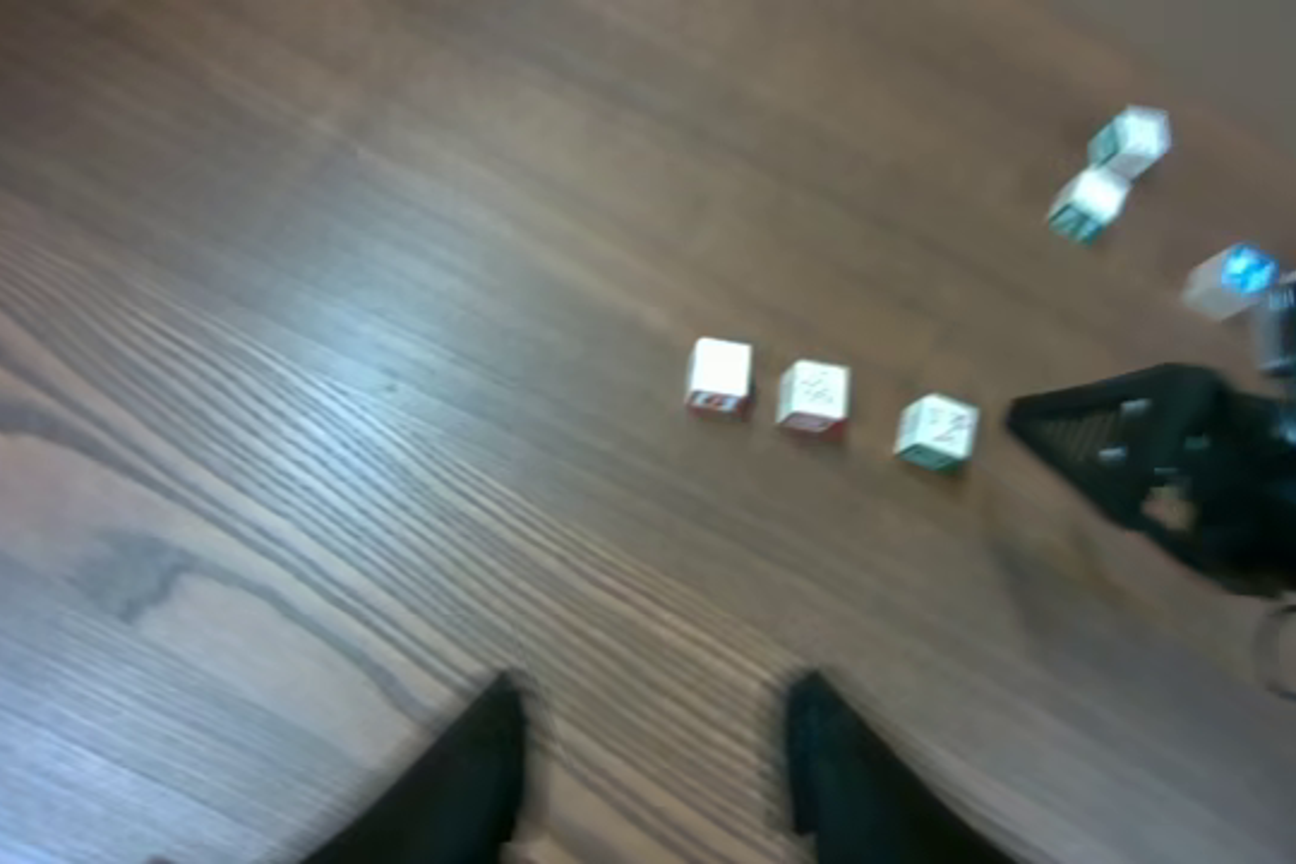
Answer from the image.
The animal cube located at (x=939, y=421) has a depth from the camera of 431 millimetres.
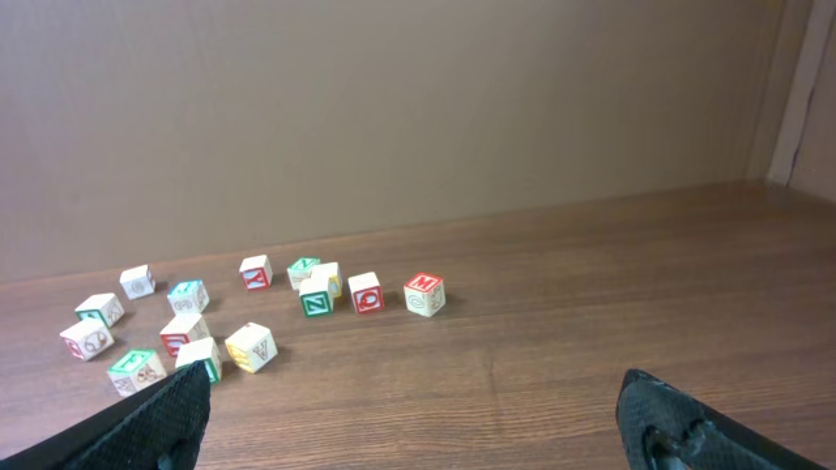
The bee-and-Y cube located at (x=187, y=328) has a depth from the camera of 416 millimetres.
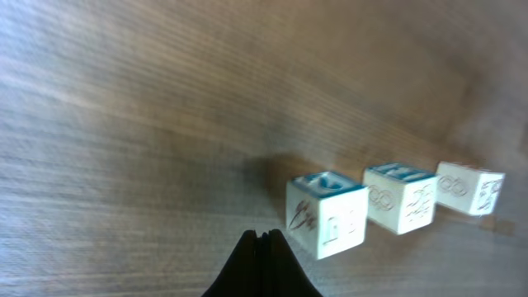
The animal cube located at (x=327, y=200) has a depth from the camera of 116 millimetres.
